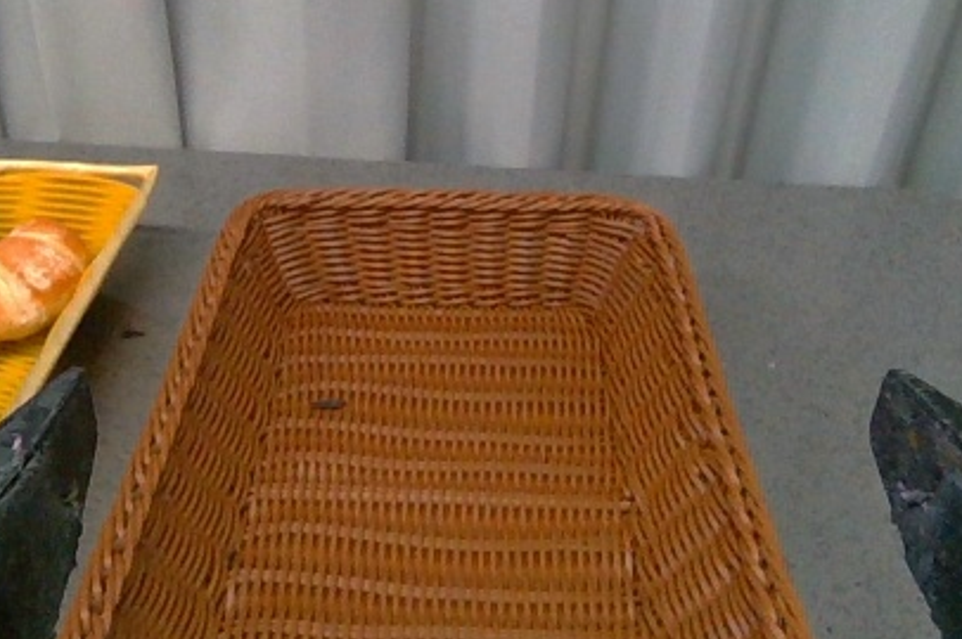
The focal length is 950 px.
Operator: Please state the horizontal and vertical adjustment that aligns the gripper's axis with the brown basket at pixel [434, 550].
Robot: Shift 1.1 cm right and 26.2 cm down.
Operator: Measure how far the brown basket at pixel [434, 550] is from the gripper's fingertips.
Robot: 32.3 cm in a straight line.
